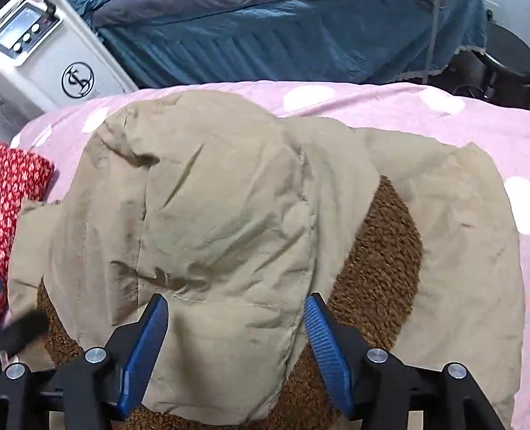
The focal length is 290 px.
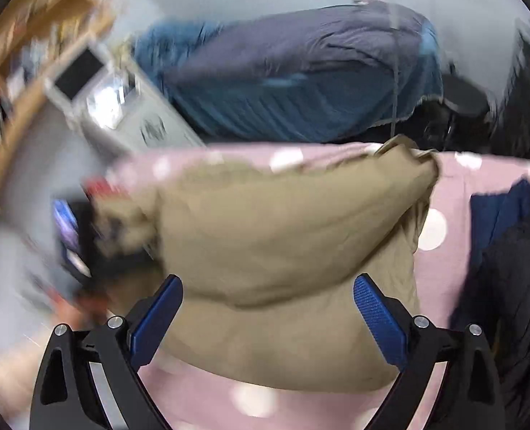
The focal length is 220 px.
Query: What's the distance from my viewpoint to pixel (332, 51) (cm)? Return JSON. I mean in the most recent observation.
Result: {"answer_cm": 58.9}
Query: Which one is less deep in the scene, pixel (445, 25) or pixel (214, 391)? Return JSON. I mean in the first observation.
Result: {"answer": "pixel (214, 391)"}
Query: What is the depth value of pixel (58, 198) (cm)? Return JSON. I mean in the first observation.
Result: {"answer_cm": 41.8}
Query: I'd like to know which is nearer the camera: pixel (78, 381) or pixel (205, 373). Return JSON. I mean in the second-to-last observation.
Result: {"answer": "pixel (78, 381)"}
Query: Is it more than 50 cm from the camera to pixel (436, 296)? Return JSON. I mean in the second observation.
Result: {"answer": false}
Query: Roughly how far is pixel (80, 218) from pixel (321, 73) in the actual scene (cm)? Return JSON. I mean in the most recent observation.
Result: {"answer_cm": 85.4}
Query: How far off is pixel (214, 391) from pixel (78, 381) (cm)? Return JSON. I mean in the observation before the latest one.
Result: {"answer_cm": 8.2}
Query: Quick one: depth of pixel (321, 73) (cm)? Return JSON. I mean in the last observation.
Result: {"answer_cm": 70.2}
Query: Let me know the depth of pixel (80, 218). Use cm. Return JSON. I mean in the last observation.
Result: {"answer_cm": 15.5}
